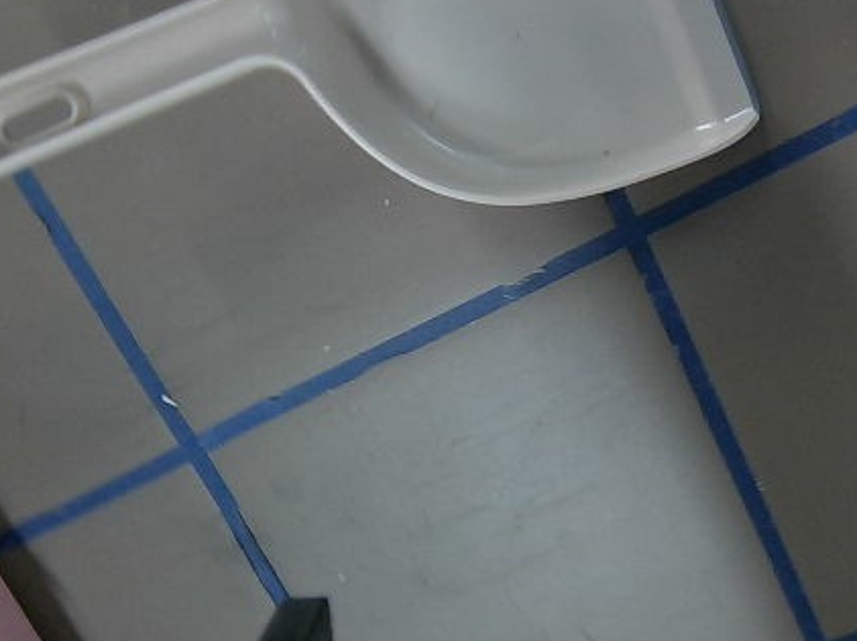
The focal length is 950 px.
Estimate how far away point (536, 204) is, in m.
0.433
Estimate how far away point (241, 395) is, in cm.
46.3
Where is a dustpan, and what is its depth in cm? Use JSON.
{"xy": [513, 53], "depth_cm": 41.5}
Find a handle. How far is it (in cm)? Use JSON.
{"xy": [19, 119], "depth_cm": 37.4}
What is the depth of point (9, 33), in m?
0.421
